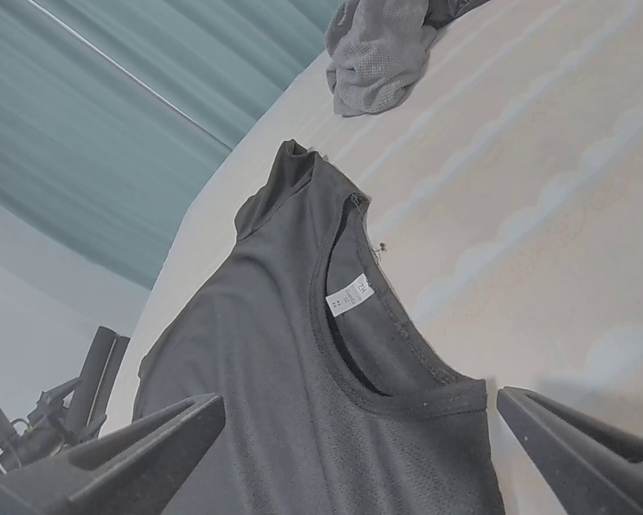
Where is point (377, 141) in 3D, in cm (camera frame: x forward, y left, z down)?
(28.6, -5.5, -11.6)

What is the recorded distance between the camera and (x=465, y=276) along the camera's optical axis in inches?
5.67

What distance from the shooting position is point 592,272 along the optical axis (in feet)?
0.309

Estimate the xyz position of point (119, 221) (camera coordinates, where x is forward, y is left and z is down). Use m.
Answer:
(1.976, 1.470, -0.246)

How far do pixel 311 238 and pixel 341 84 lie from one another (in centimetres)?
19.1

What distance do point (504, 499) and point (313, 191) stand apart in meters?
0.301

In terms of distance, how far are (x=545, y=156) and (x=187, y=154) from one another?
1858 mm

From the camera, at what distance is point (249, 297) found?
328 millimetres

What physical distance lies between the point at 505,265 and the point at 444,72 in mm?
233

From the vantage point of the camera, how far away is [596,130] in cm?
11.2

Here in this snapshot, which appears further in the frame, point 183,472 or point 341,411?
point 341,411

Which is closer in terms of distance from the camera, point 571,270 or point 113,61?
point 571,270

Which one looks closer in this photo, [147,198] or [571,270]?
[571,270]

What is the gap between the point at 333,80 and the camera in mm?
443

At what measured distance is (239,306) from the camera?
0.338 m

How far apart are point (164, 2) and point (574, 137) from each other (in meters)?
1.740

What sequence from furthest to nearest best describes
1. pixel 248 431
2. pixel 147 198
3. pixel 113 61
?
1. pixel 147 198
2. pixel 113 61
3. pixel 248 431

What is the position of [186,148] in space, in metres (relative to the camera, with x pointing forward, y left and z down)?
(1.627, 0.794, -0.622)

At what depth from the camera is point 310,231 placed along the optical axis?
291 millimetres

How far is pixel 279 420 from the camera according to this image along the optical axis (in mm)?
196

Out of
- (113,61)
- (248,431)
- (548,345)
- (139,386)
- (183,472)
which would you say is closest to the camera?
(183,472)

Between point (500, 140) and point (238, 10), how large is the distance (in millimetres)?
1546

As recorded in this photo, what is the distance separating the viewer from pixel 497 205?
147 millimetres
